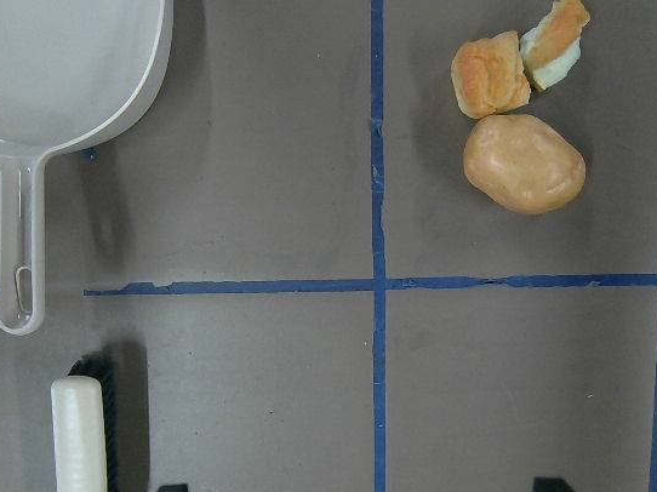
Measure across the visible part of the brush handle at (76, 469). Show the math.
Physical span: about 3.8 cm
Endpoints: (55, 471), (105, 468)
Span in the image = sqrt((105 - 55)^2 + (471 - 468)^2) = 50 px
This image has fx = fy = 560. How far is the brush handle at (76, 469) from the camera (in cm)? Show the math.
Depth = focal length * physical span / span in the image = 560 * 3.8 / 50 = 42.6 cm
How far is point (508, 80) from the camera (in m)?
0.413
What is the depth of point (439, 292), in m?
0.470
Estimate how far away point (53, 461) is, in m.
0.495
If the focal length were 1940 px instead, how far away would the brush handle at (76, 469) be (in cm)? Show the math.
Depth = focal length * physical span / span in the image = 1940 * 3.8 / 50 = 147.4 cm
